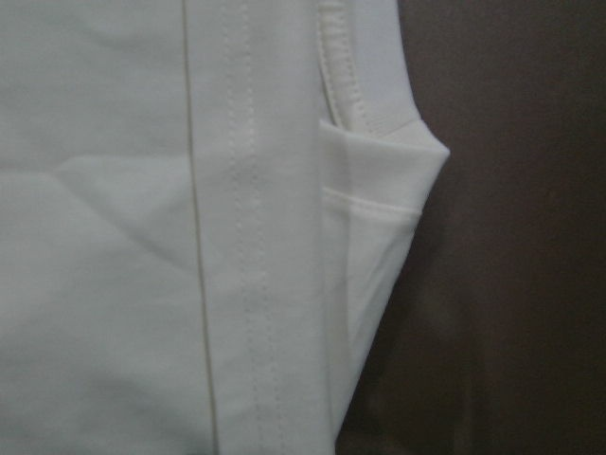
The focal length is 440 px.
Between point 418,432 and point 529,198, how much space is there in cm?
8.9

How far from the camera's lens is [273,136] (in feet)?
0.449

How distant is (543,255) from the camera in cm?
15.3

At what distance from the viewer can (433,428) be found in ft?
0.491

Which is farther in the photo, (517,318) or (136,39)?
(517,318)

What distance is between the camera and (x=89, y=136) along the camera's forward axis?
130 mm

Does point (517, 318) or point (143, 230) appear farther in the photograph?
point (517, 318)

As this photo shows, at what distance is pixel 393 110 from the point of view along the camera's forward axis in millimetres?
143

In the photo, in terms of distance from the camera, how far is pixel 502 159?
150 millimetres

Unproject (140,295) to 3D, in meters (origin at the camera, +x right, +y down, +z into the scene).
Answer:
(-0.050, 0.021, 0.133)

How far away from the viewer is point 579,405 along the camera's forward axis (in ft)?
0.516

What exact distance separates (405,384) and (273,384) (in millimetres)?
45

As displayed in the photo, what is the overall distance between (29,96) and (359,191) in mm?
102

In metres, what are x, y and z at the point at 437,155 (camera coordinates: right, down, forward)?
(0.044, -0.023, 0.143)

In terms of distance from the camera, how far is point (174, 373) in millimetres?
135

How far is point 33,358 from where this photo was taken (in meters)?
0.129

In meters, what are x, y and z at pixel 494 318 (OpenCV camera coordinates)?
(0.066, 0.032, 0.152)

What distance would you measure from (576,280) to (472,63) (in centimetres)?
8.5

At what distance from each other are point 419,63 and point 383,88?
1.6 cm
